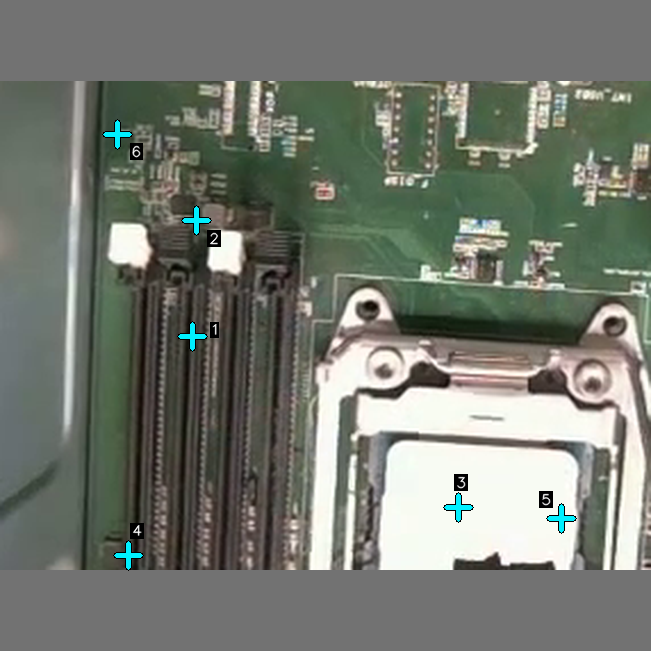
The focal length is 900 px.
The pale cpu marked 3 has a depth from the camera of 206 mm.
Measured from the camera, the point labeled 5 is 203 mm away.
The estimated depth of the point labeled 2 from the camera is 213 mm.
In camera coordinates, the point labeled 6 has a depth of 212 mm.
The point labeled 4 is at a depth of 224 mm.
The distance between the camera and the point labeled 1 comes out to 213 mm.
